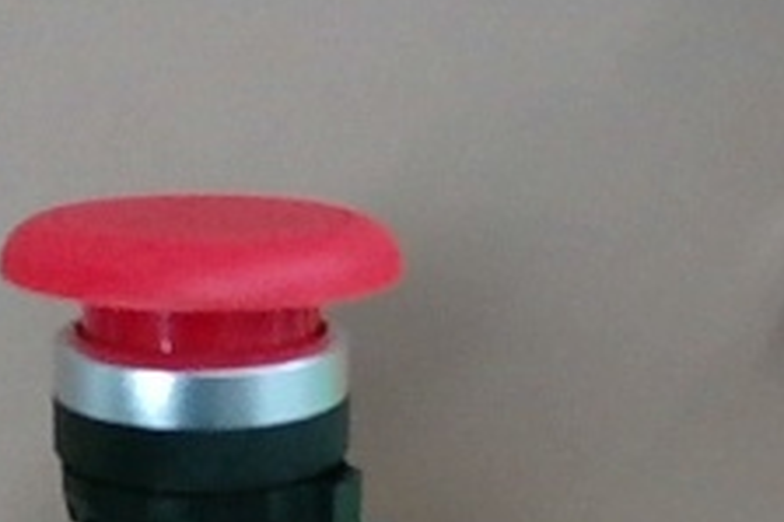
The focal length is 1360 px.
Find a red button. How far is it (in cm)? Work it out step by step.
Position in the image: (183, 278)
Edges: (12, 282), (393, 282)
Apparent size = 393 − 12 = 381 px
Actual size ≈ 3.9 cm
Distance from the camera = focal length × actual size ÷ apparent size = 1360 × 3.9 ÷ 381 = 13.9 cm
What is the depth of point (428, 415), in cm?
39.8
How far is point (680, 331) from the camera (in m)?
0.393
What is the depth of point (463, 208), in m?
0.386
